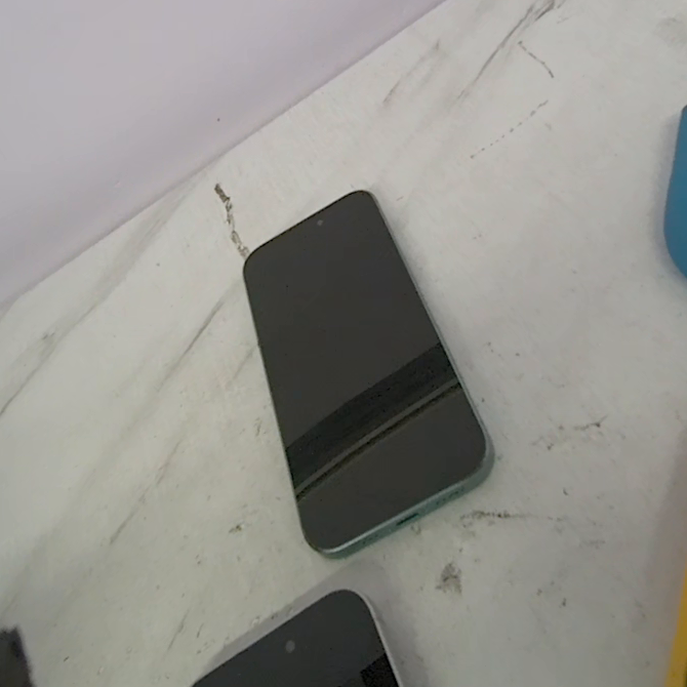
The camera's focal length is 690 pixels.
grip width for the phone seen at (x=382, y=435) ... 7.0 cm
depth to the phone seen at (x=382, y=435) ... 24.8 cm
